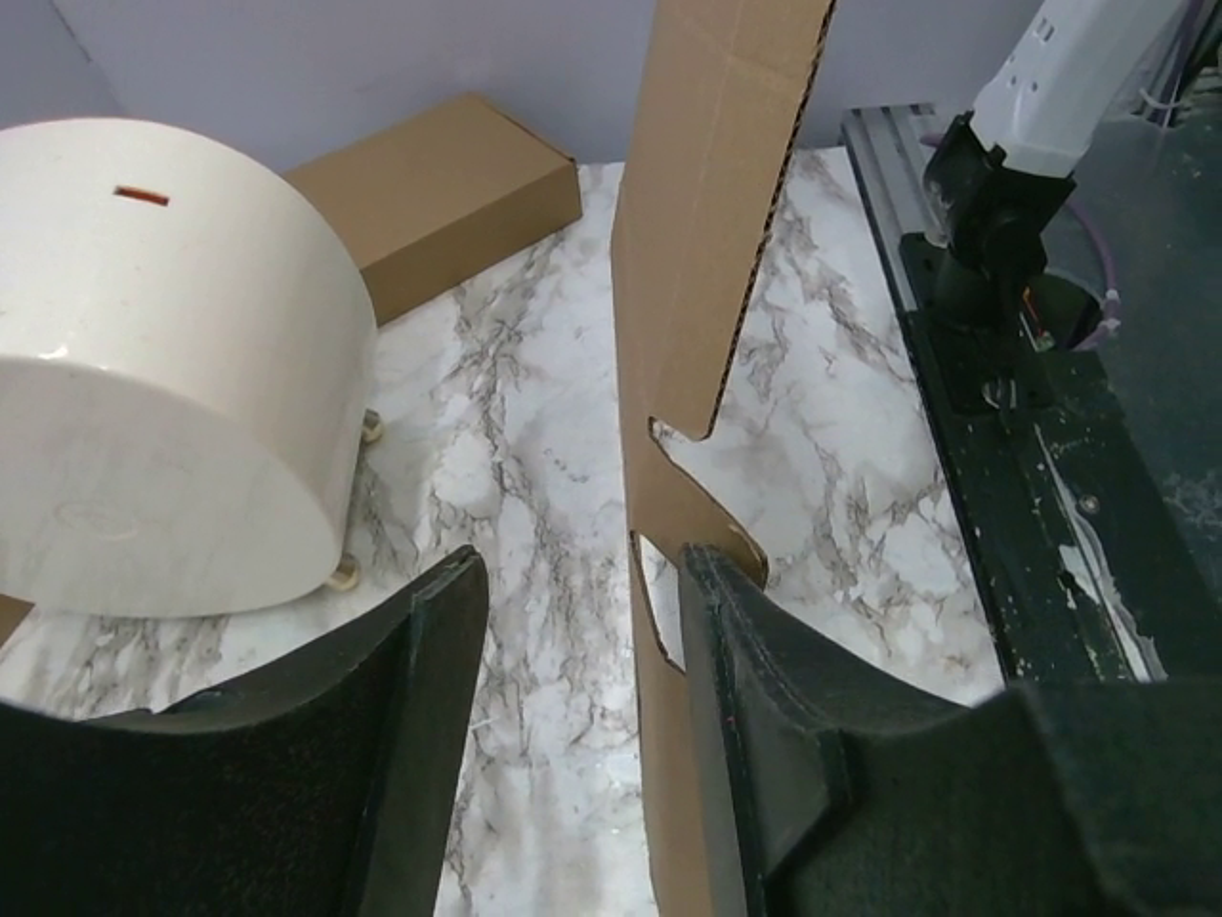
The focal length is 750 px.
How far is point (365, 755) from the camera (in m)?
0.077
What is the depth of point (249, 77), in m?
0.746
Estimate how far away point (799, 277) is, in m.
0.635
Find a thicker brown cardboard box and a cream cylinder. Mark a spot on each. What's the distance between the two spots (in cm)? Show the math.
Thicker brown cardboard box: pixel (732, 65), depth ≈ 13.8 cm
Cream cylinder: pixel (188, 333), depth ≈ 32.3 cm
Gap in the image plane ≈ 20.9 cm
Depth gap = 32.3 − 13.8 = 18.5 cm
Distance = √(gap in the image plane² + depth gap²) = √(20.9² + 18.5²) = 27.9 cm
